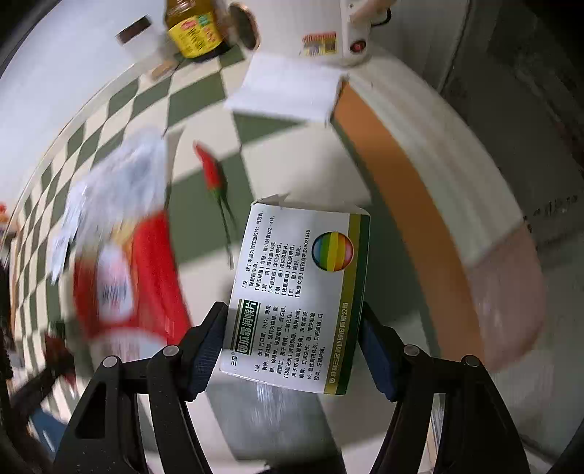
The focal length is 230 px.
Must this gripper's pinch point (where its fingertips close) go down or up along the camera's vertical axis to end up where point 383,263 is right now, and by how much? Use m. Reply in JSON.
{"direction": "up", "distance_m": 0.027}

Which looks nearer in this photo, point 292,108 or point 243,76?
point 292,108

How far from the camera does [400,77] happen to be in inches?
6.56

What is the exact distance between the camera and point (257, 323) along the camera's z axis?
0.102 metres

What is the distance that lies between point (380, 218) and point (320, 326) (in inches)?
3.25

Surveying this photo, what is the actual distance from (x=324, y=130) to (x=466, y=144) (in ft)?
0.432

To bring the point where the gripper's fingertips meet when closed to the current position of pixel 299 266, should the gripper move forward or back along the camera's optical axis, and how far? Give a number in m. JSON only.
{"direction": "back", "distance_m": 0.021}

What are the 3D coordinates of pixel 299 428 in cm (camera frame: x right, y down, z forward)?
(0.6, 11.2, 10.7)

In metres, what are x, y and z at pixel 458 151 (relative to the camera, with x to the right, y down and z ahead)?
(0.143, -0.081, 0.140)

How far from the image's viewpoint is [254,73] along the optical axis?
0.178m

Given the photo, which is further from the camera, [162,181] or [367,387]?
[162,181]

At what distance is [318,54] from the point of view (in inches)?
6.07

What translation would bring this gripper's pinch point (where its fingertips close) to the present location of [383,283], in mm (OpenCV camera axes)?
(57, -14, 1)

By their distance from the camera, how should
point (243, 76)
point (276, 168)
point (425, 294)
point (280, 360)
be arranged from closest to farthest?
1. point (280, 360)
2. point (425, 294)
3. point (276, 168)
4. point (243, 76)

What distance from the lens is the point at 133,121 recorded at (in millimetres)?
207

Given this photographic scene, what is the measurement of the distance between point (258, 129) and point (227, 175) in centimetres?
4.6

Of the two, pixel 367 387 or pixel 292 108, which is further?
pixel 292 108

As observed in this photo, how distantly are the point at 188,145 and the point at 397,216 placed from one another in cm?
18.2

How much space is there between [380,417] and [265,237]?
13.1cm

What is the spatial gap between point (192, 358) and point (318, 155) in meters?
0.147

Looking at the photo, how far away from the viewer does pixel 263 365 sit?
94mm

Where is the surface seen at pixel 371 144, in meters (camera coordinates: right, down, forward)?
(0.062, -0.077, 0.151)

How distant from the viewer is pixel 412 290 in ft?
0.412

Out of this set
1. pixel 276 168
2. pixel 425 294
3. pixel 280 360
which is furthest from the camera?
pixel 276 168

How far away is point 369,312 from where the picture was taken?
0.100 meters

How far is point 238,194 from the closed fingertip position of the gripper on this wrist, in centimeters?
8.7

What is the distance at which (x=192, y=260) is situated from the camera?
0.149 meters
